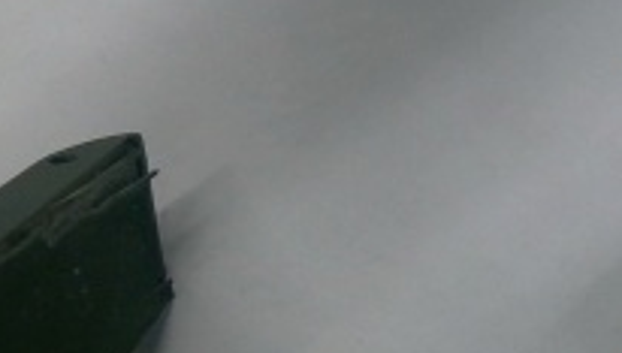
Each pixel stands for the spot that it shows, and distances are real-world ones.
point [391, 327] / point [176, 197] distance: 4 centimeters
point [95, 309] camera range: 8 centimeters
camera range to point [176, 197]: 11 centimeters
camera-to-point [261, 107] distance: 11 centimeters
